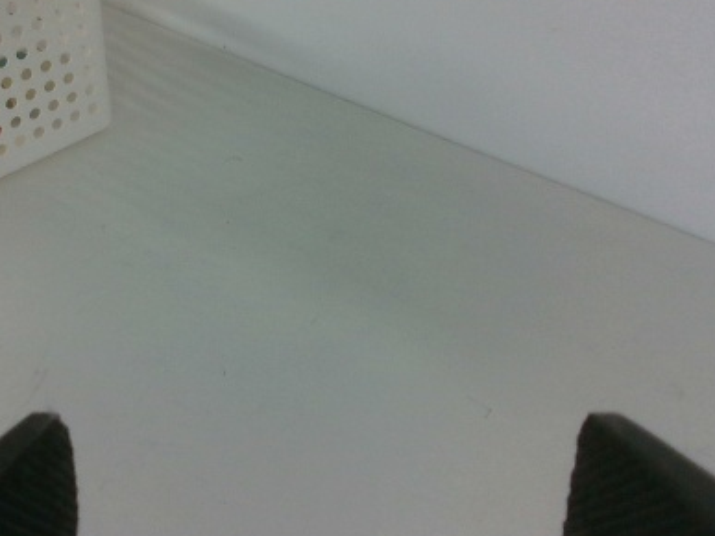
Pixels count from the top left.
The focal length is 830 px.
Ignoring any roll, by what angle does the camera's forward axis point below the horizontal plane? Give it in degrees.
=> around 43°
